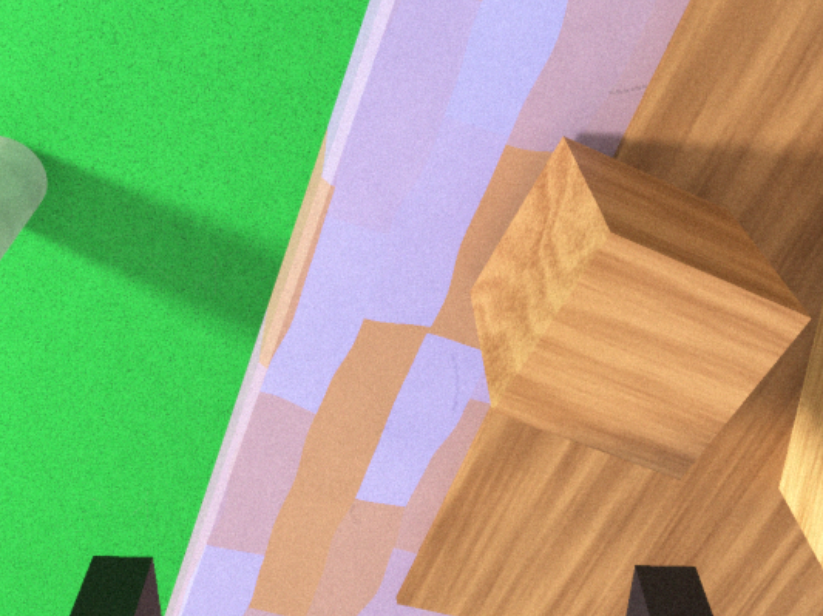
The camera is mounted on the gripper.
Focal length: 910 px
The off-center distance of the cube at [627, 312] from the gripper centerline is 0.036 meters right.
The distance from the fingertips to the spot at [505, 596] is 0.110 meters.
Horizontally, the spot at [477, 348] is offset from the gripper to the right.
From the hand camera's perspective, the cube at [627, 312] is offset from the gripper centerline by 0.029 meters up.
